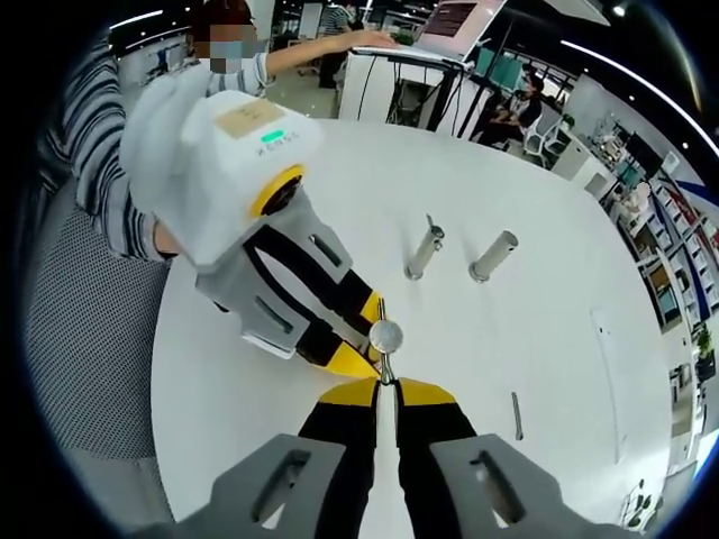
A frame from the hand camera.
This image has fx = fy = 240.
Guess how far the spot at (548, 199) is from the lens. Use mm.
~418mm.
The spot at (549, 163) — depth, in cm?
~231.6cm.
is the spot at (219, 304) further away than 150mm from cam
No.
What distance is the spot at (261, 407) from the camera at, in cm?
~14.4cm.
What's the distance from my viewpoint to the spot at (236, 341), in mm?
~166mm.
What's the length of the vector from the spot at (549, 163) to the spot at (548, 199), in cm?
~308.3cm.
